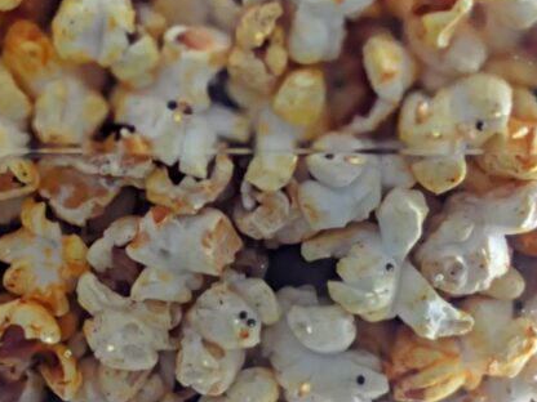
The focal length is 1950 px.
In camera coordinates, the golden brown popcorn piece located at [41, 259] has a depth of 36.1 cm.
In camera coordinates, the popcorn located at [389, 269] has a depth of 35.6 cm.
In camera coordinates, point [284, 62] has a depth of 34.3 cm.
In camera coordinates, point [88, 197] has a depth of 35.4 cm.
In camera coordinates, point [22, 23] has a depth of 34.6 cm.
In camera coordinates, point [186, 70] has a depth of 34.3 cm.
